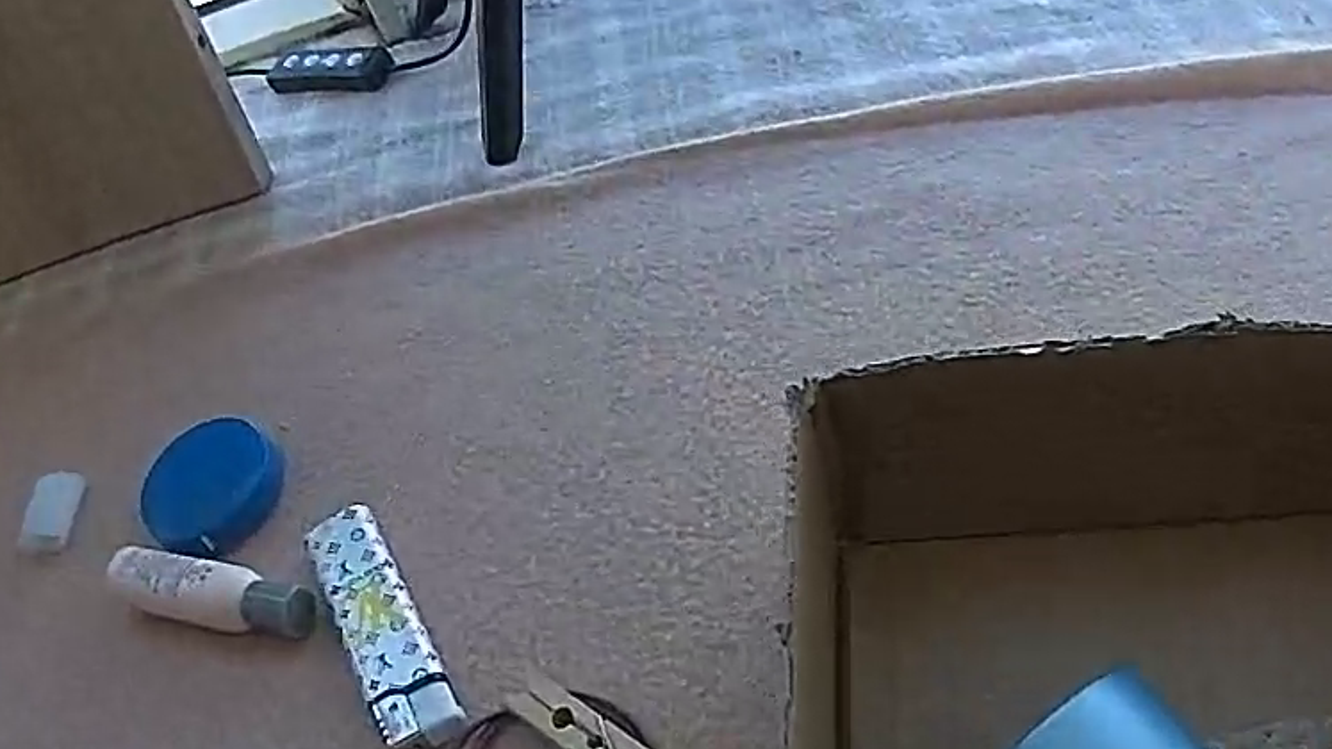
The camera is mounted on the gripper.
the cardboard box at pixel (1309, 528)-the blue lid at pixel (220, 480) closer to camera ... cardboard box
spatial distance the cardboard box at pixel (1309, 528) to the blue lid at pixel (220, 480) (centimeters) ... 32.6
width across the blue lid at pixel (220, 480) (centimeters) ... 5.2
